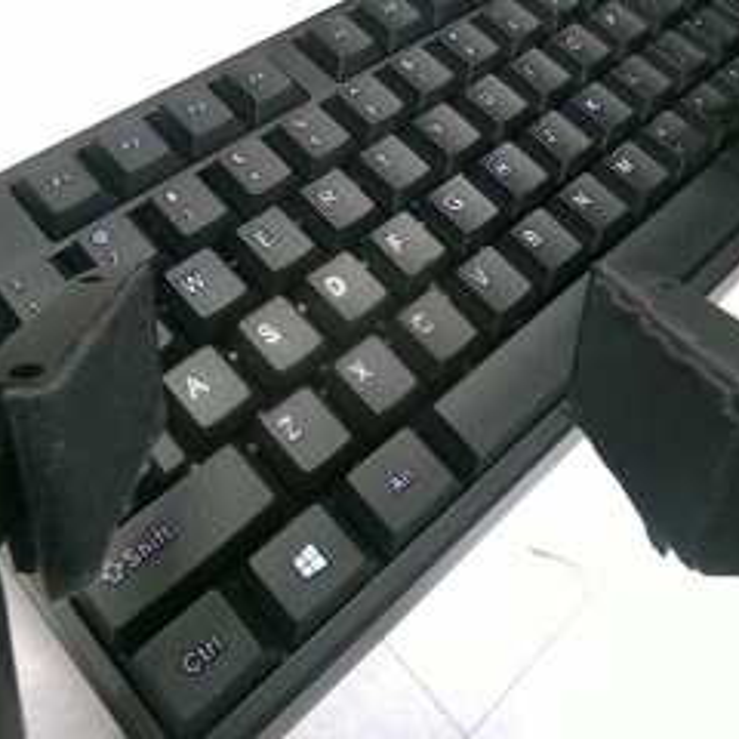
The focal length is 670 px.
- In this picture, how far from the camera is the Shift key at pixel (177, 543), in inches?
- approx. 4.7 inches
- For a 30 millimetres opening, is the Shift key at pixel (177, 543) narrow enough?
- yes
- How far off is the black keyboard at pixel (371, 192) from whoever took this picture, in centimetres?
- approx. 16.2 centimetres
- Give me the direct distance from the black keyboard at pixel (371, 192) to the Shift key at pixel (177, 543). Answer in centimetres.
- approx. 9.3 centimetres
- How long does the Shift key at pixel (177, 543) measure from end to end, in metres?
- approx. 0.038 metres
